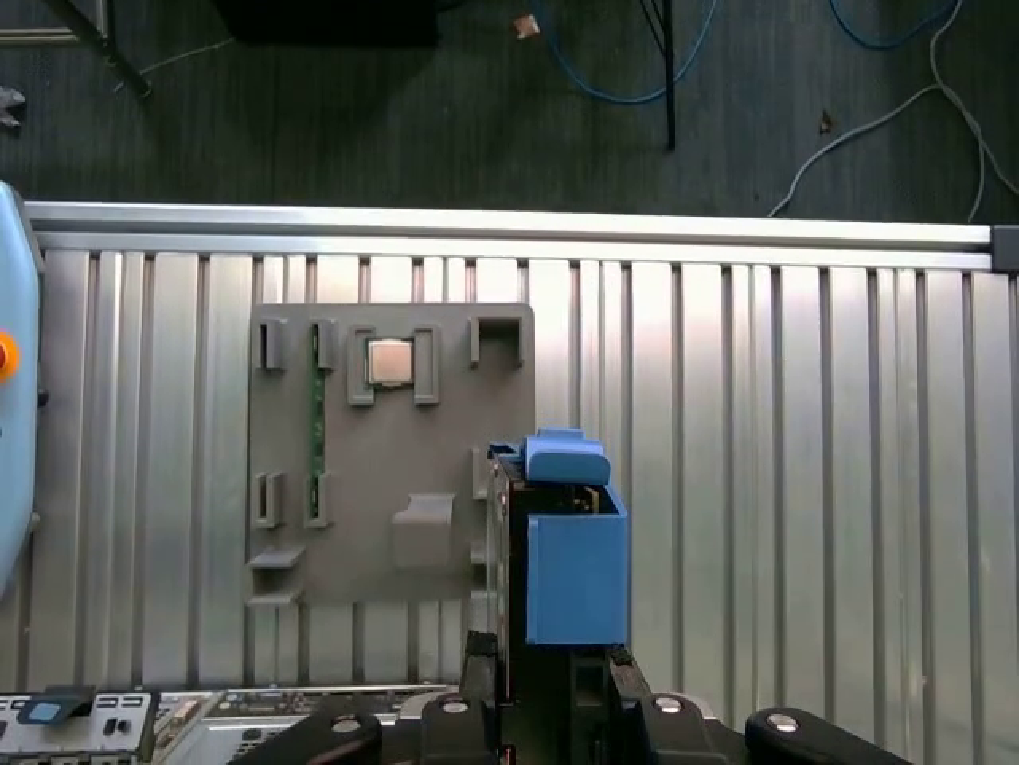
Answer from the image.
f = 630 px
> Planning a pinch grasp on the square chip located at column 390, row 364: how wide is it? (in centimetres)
I'd say 2.9 centimetres.
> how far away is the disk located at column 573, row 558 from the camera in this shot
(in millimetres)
Depth: 124 millimetres.
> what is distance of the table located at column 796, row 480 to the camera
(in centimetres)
The camera is 48.3 centimetres from the table located at column 796, row 480.
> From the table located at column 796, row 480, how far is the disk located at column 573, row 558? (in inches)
~16.4 inches
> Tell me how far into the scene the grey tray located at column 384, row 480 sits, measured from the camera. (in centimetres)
45.7 centimetres or so.
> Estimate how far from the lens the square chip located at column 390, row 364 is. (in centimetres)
Maybe 45.1 centimetres.
